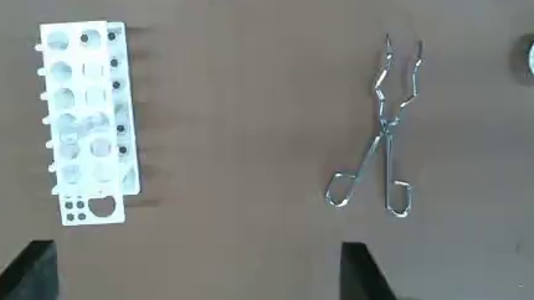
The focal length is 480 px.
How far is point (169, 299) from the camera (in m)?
0.65
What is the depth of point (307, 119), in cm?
61.1
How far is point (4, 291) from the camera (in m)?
0.11
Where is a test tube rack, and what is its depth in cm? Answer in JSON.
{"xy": [85, 122], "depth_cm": 51.6}
